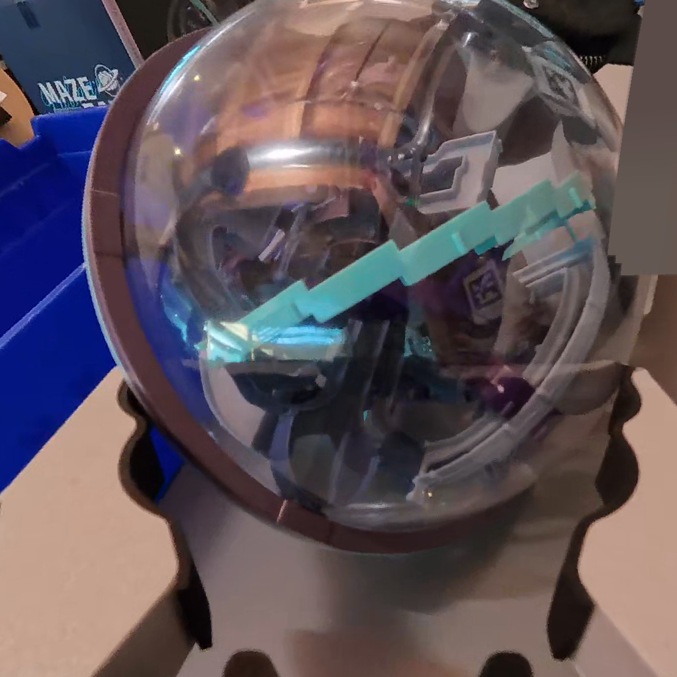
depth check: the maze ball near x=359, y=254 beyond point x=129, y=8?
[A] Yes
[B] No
B
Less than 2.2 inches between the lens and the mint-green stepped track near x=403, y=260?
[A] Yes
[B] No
B
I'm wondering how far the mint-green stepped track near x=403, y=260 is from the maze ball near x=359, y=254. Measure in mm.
10 millimeters
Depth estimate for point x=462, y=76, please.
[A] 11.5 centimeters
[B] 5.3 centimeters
A
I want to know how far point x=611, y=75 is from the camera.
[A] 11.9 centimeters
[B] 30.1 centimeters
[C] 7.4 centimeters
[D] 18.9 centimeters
D
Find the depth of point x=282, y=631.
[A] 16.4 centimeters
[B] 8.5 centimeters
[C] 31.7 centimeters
A
